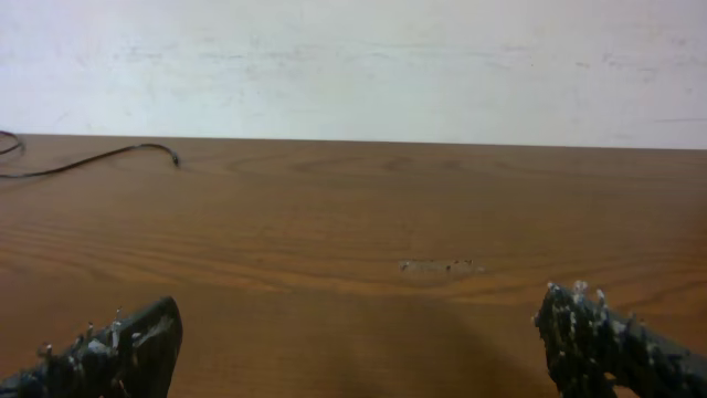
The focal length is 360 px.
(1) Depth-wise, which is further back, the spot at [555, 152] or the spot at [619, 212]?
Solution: the spot at [555, 152]
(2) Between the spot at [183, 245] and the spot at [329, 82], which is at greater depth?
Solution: the spot at [329, 82]
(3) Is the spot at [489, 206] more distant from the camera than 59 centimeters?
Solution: no
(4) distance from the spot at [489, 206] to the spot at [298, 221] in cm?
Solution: 23.5 centimeters
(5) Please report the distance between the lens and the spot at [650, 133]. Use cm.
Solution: 56.8 centimeters
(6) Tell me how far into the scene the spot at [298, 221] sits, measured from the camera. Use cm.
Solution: 41.9 centimeters
